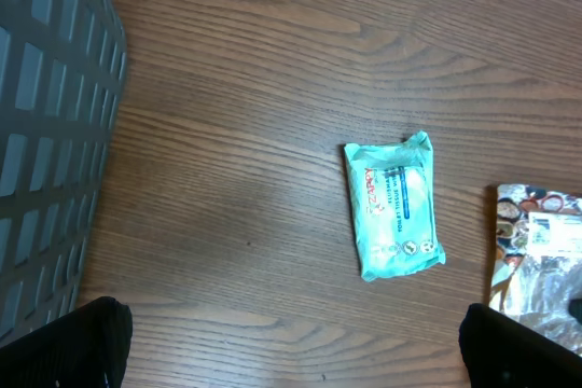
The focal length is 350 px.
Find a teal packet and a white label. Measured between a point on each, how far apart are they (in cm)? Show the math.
Teal packet: at (390, 168), depth ≈ 31.0 cm
White label: at (557, 236), depth ≈ 33.9 cm
Gap in the image plane ≈ 18.4 cm
Depth gap = 33.9 − 31.0 = 2.9 cm
Straight-line distance = √(gap in the image plane² + depth gap²) = √(18.4² + 2.9²) = 18.6 cm
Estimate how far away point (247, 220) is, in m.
0.323
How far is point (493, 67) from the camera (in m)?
0.335
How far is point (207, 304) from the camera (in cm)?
32.6
